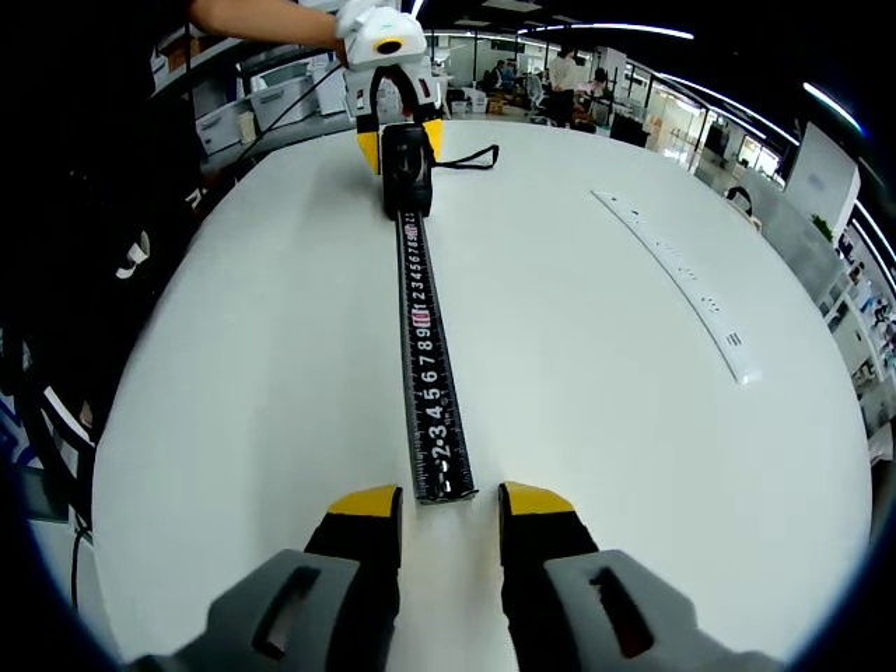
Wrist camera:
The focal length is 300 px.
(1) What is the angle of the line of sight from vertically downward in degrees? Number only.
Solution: 38
